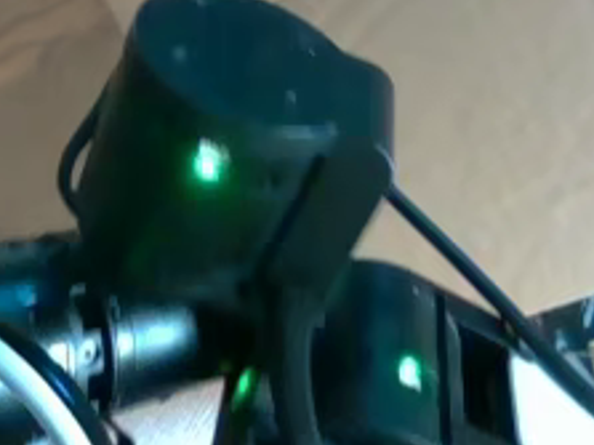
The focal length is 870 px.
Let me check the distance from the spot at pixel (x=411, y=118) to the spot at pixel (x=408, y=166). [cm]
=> 5.1 cm
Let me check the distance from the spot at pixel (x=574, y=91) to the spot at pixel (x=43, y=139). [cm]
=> 49.1 cm
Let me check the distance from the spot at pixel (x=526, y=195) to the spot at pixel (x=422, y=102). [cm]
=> 13.6 cm
